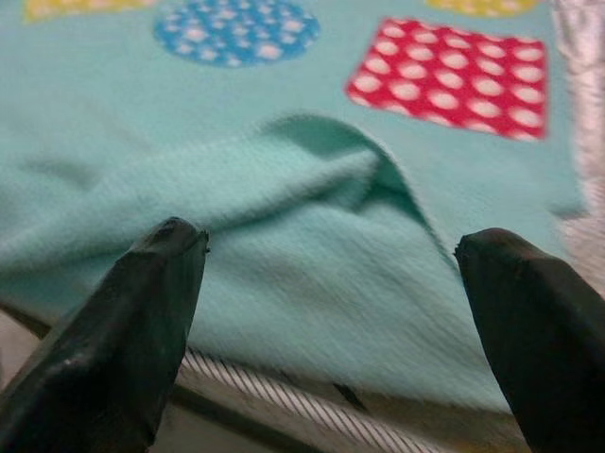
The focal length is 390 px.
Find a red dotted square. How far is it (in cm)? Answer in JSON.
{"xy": [446, 75], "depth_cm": 28.6}
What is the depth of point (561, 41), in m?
0.328
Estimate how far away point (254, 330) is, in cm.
16.6
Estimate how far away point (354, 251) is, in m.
0.155
